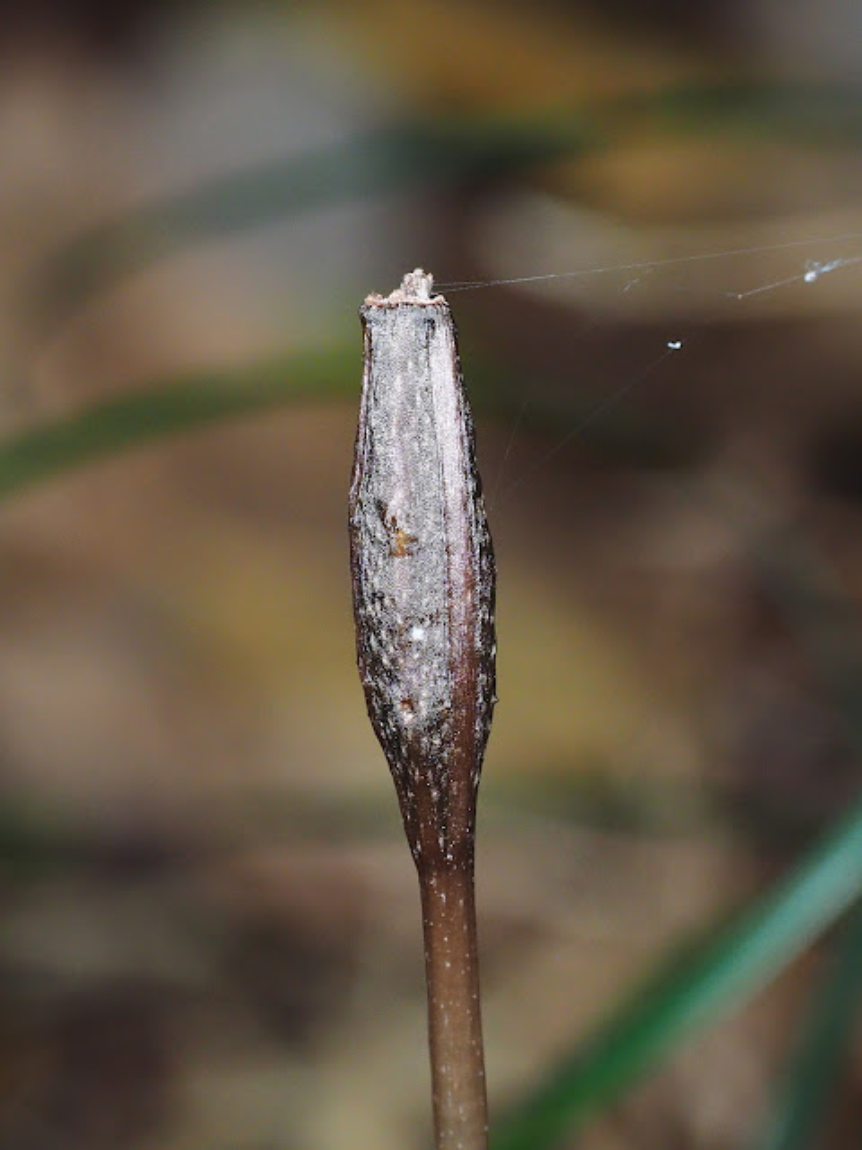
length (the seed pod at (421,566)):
2.5 centimetres
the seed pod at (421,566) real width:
0.6 centimetres
